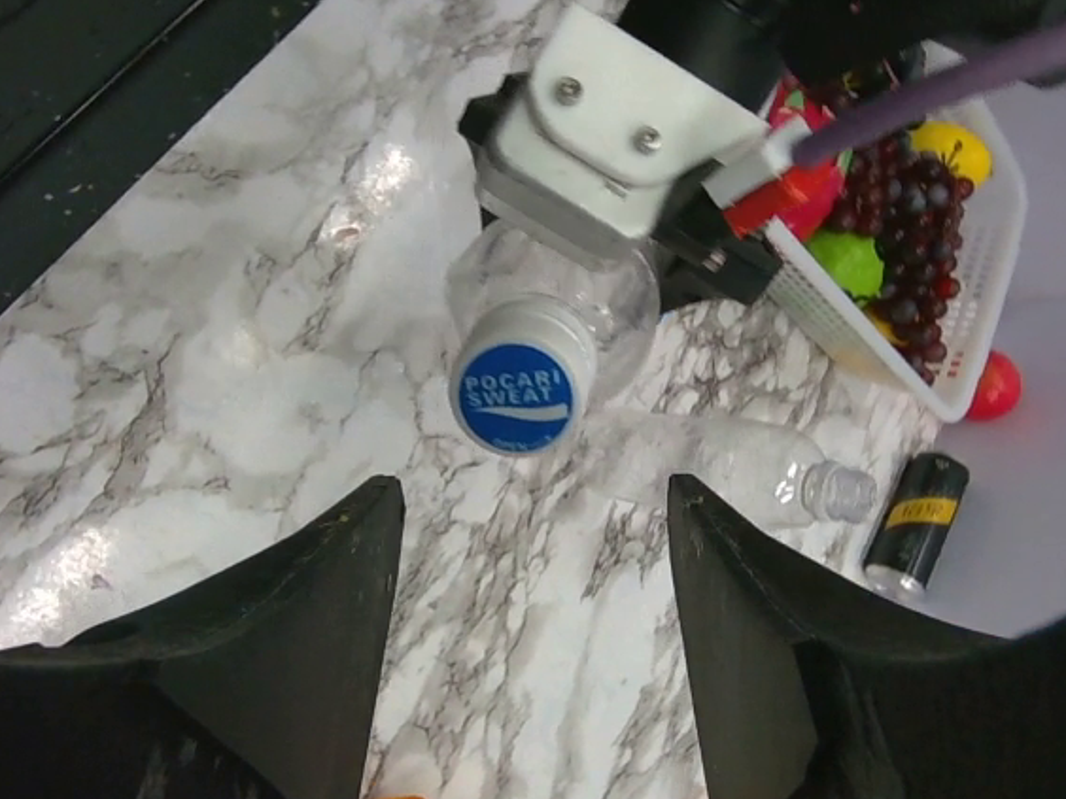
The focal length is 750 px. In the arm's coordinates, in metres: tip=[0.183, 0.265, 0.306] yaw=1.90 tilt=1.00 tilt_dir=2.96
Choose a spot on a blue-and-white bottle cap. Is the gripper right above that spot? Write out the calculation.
Blue-and-white bottle cap: pixel (526, 363)
Going straight down, the gripper lands at: (210, 417)
Error right in the picture: about 0.002 m
Error up in the picture: about 0.027 m
Picture right, in the arm's axes = (cos(yaw), sin(yaw)) = (cos(1.90), sin(1.90)) = (-0.323, 0.946)
Picture up, in the arm's axes = (-sin(yaw), cos(yaw)) = (-0.946, -0.323)
Move = error right * picture right + error up * picture up = 0.002 * (-0.323, 0.946) + 0.027 * (-0.946, -0.323) = (-0.026, -0.007) m
New position = tip + move = (0.183, 0.265) + (-0.026, -0.007) = (0.157, 0.258) m
Length of the move = sqrt((-0.026)^2 + (-0.007)^2) = 0.027 m
Lined up (within 0.02 m)? 0.027 >= 0.02, so no
